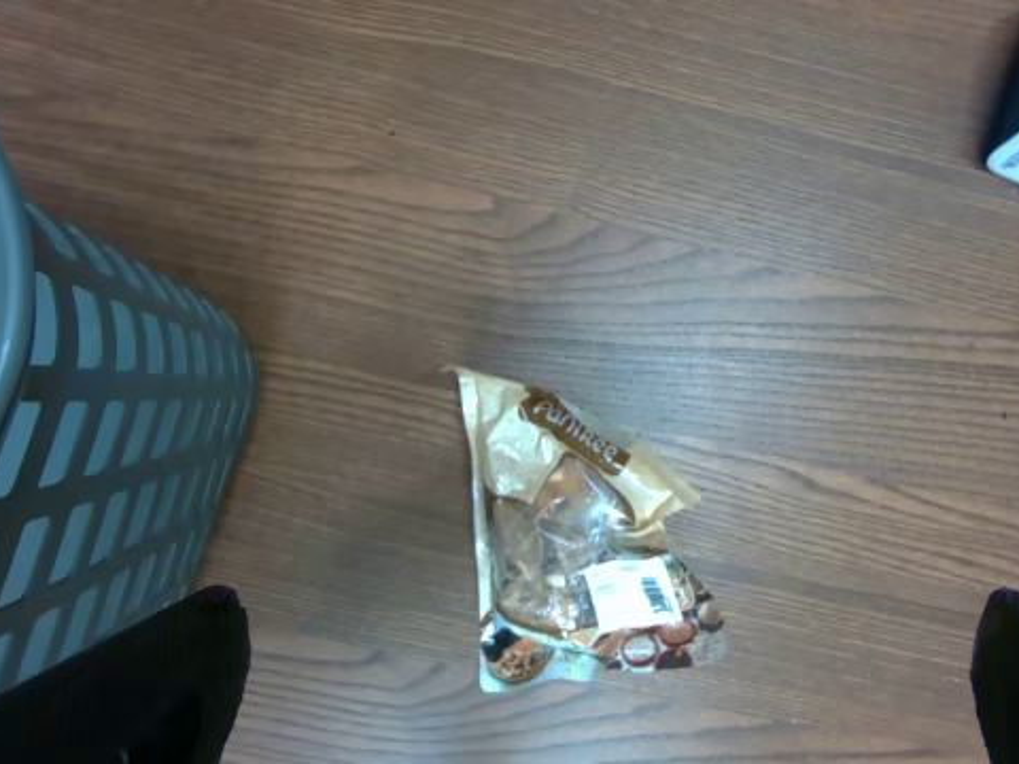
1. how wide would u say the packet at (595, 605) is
0.120 metres
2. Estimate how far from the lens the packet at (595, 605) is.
0.425 metres
